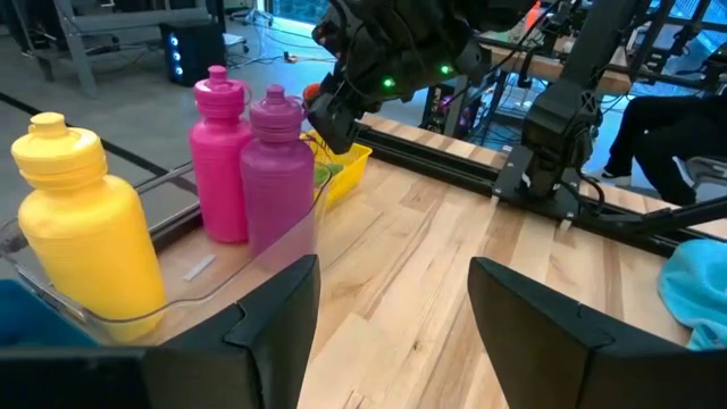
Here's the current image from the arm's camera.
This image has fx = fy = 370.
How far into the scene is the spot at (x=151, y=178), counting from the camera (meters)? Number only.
2.07
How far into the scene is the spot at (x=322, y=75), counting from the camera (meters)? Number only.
3.82
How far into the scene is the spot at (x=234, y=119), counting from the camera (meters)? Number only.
0.37
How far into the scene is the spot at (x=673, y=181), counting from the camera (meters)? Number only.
1.97
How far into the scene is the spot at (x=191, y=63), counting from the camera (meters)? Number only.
3.27
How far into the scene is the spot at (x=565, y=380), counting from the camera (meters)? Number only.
0.06
